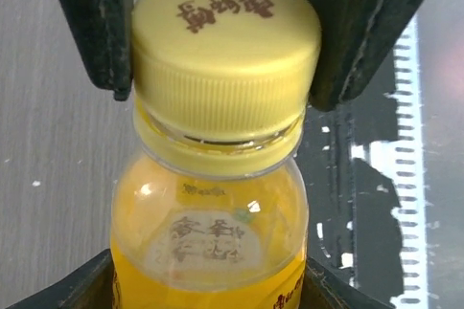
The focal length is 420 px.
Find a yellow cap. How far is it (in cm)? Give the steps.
Location: (226, 30)
Opposite edges: (133, 59), (316, 59)
Apparent span = 316 − 133 = 183 px
True span ≈ 2.7 cm
Distance from the camera = focal length × true span ÷ apparent span = 420 × 2.7 ÷ 183 = 6.2 cm
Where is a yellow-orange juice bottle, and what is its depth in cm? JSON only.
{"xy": [209, 204], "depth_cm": 8.0}
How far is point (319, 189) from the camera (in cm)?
35.3
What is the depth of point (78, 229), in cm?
32.4
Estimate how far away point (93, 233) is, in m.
0.325
